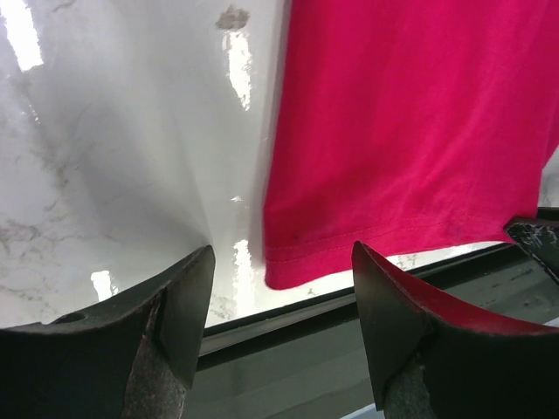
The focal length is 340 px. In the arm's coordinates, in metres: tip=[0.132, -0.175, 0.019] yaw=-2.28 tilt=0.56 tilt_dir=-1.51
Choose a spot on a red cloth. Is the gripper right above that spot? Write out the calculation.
Red cloth: at (416, 137)
Where the gripper would land: (272, 243)
Gap right in the picture ~ 0.074 m
Gap up in the picture ~ 0.041 m
Picture right, in the arm's axes = (cos(yaw), sin(yaw)) = (cos(-2.28), sin(-2.28)) = (-0.651, -0.759)
Picture up, in the arm's axes = (-sin(yaw), cos(yaw)) = (0.759, -0.651)
Move = gap right * picture right + gap up * picture up = 0.074 * (-0.651, -0.759) + 0.041 * (0.759, -0.651) = (-0.017, -0.083) m
Goal = tip + move = (0.132, -0.175) + (-0.017, -0.083) = (0.115, -0.258) m
Distance to move = sqrt((-0.017)**2 + (-0.083)**2) = 0.085 m
Lined up (within 0.02 m)? 0.085 >= 0.02, so no
